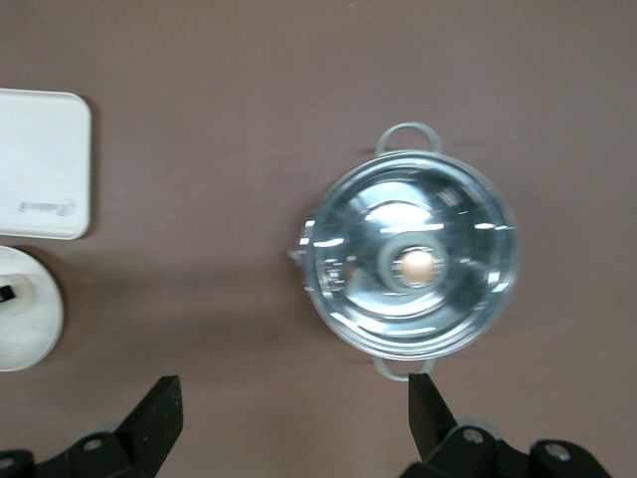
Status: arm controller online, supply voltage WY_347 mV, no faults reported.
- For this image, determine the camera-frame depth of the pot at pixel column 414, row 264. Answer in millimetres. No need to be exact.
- 403 millimetres
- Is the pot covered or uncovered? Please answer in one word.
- Covered
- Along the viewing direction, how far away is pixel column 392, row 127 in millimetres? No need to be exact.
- 557 millimetres
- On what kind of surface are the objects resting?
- The objects are resting on a plain brown surface.
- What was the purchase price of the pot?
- The purchase price of the pot cannot be determined from the photo.
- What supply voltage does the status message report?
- WY_347 mV
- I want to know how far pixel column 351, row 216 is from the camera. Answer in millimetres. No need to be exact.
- 552 millimetres
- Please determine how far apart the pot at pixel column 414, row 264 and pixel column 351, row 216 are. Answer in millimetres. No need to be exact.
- 169 millimetres
